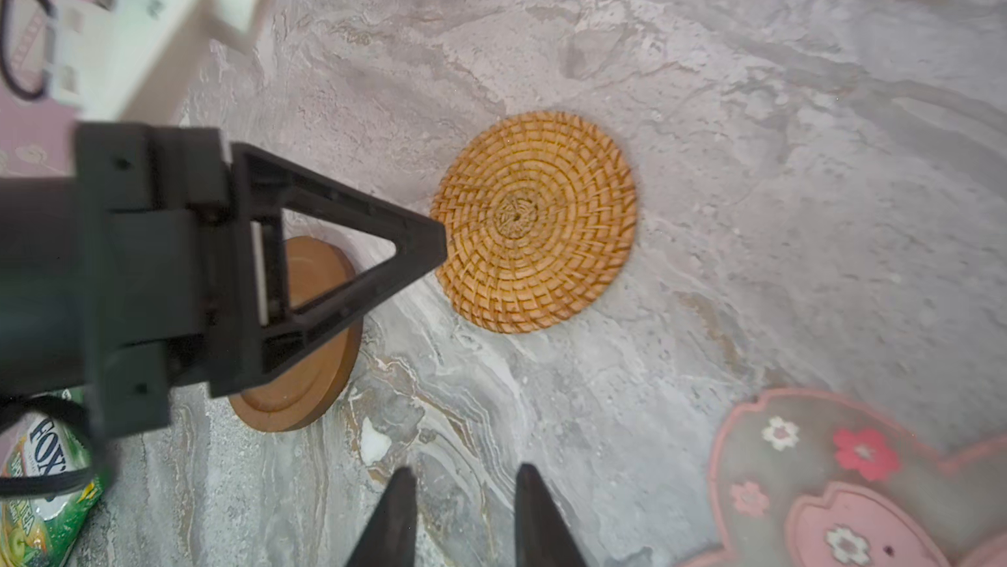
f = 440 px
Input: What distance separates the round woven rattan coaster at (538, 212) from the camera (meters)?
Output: 0.216
